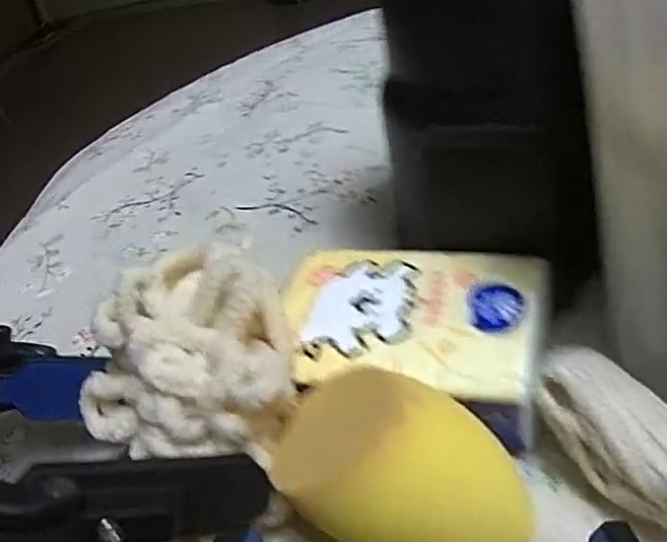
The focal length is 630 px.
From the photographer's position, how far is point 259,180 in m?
0.291

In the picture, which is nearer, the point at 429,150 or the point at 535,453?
the point at 535,453

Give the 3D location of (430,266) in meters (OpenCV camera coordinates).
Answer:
(0.027, -0.001, 0.171)

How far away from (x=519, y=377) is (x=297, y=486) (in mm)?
55

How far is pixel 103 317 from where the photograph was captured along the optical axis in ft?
0.486

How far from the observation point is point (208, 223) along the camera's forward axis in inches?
10.79

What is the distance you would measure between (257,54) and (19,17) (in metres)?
4.999

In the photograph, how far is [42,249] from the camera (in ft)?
0.993

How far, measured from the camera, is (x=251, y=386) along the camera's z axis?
133 mm

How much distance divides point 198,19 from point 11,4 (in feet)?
8.619

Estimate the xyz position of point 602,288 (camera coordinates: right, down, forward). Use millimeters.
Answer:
(84, 4, 182)

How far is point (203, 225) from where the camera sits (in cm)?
27.4

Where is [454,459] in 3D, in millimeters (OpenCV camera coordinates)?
(23, 36, 115)

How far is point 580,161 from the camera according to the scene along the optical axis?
6.34 inches

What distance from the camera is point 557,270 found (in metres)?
0.179

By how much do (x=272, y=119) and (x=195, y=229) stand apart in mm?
100

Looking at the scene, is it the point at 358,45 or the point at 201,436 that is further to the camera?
the point at 358,45

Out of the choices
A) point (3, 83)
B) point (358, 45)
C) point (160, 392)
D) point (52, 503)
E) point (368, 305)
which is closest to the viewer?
point (52, 503)

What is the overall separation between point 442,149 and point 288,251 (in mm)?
87

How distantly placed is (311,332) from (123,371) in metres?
0.050

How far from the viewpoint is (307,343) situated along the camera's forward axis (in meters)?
0.160

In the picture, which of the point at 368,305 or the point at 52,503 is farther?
the point at 368,305

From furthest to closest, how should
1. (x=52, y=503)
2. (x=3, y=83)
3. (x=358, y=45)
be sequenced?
1. (x=3, y=83)
2. (x=358, y=45)
3. (x=52, y=503)
